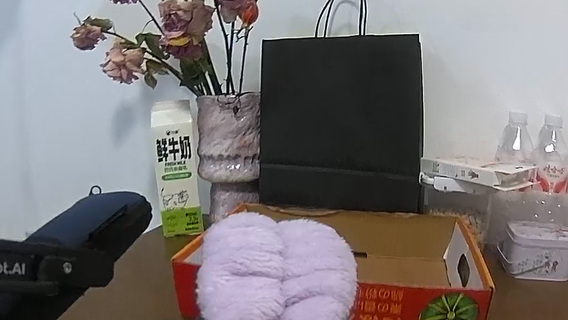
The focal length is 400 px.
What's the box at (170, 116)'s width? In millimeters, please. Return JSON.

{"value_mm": 70}

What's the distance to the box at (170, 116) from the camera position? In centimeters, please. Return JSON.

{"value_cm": 65.6}

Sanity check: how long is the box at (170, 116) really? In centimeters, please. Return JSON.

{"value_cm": 23.6}

